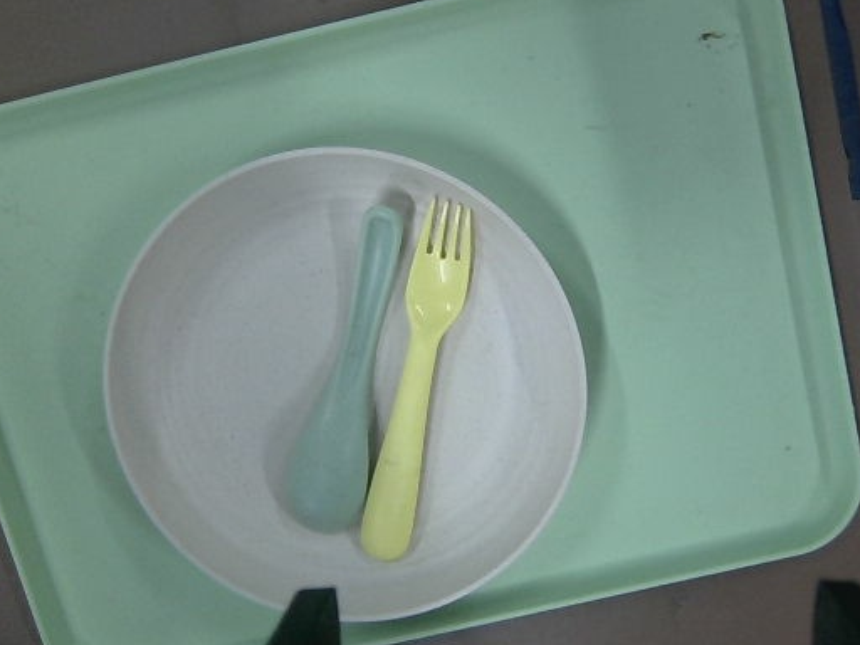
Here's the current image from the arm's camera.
Q: I need to point straight at the tray at pixel 613,96. How much left/right, how much up/down? Use m. Answer in a sentence.
A: The move is 0.028 m to the right and 0.132 m up.
Q: The distance from the gripper fingertips to the plate at pixel 229,321 is what? Use m. Tell me briefly.
A: Approximately 0.218 m.
Q: How far must you still advance to be level with the fork at pixel 437,284? Use m. Tell me briefly.
A: Approx. 0.166 m.
Q: If we only count the gripper's forward direction, how far is the tray at pixel 613,96 from the fingertips? Use m. Tell me briefly.
A: Close to 0.175 m.
